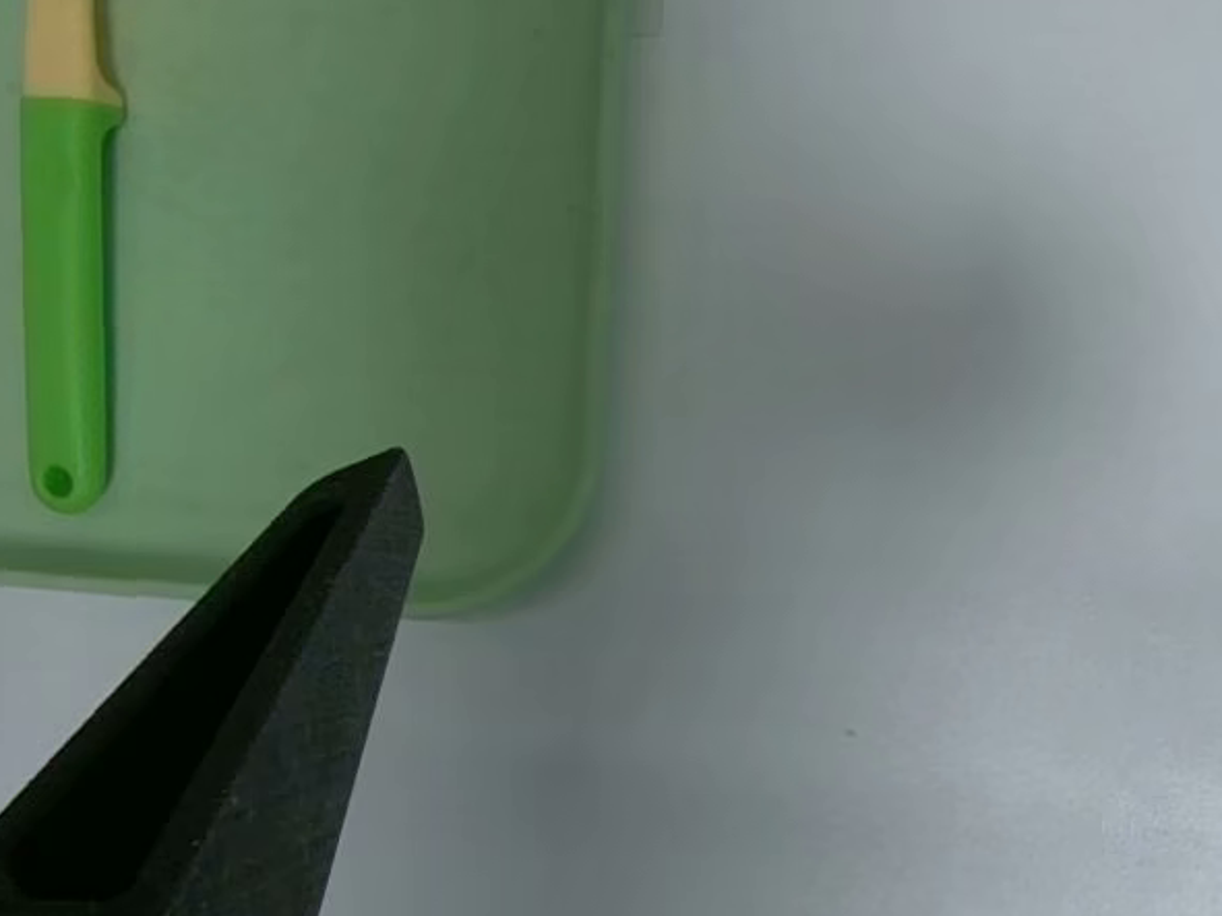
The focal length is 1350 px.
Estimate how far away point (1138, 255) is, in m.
0.242
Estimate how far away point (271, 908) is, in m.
0.087
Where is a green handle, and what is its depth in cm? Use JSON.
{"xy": [67, 125], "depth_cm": 24.5}
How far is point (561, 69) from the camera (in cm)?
24.8
